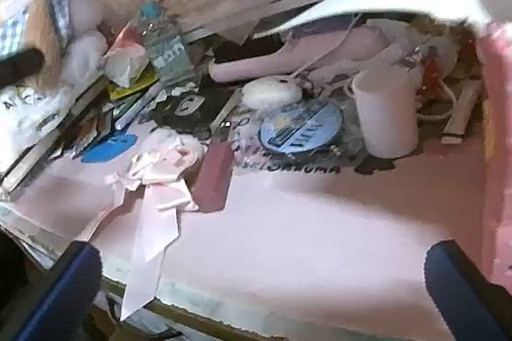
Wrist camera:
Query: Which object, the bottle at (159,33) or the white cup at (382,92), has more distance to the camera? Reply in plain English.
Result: Given the bottle at (159,33) and the white cup at (382,92), the farther one from the lens is the bottle.
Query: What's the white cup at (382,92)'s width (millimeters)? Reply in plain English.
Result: Measured across, the white cup at (382,92) comes to 38 millimeters.
